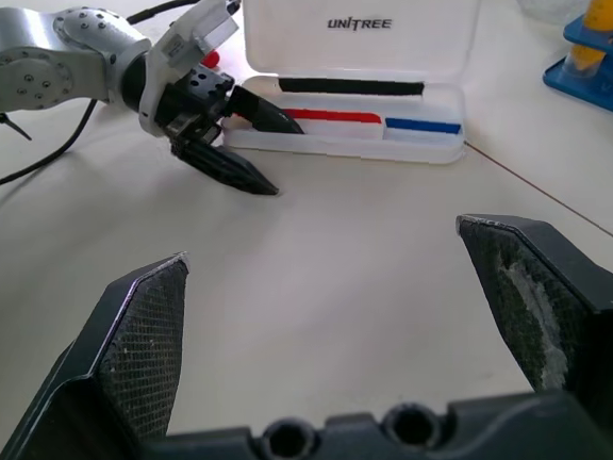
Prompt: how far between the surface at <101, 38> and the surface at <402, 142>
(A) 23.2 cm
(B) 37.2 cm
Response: A

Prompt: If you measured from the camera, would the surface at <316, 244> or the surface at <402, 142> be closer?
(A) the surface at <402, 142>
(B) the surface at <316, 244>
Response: B

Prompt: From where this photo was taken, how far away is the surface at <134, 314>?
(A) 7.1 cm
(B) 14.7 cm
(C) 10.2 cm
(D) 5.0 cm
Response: A

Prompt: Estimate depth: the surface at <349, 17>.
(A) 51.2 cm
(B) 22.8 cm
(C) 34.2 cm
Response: C

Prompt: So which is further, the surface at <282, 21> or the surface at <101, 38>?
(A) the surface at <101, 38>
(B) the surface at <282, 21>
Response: B

